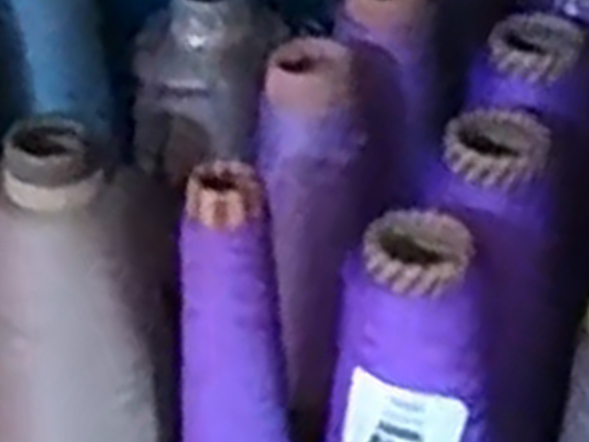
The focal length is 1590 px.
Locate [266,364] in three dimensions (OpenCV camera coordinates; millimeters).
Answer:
(-12, 59, 661)

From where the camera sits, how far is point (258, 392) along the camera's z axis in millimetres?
665

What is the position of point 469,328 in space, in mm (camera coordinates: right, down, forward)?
(63, 39, 591)

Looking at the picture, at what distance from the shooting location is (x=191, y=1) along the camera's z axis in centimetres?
74.6

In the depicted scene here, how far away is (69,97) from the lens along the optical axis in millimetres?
760

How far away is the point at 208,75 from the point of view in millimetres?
753

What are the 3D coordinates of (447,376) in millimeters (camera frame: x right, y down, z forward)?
(56, 57, 593)

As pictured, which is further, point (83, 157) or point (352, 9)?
point (352, 9)

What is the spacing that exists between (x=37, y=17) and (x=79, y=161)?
114 millimetres

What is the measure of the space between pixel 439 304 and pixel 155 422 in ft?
0.587

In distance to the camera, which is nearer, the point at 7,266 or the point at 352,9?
the point at 7,266

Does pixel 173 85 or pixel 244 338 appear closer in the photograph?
pixel 244 338

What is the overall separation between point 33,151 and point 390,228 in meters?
0.158

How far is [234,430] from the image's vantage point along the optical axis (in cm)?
67.2

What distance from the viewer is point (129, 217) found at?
2.155ft

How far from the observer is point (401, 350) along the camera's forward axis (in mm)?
594

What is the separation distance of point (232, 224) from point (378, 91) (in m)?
0.161

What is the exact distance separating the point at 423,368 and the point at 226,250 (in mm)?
91

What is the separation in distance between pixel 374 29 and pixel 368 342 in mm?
196

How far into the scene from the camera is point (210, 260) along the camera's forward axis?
0.625 metres

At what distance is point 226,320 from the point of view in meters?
0.642
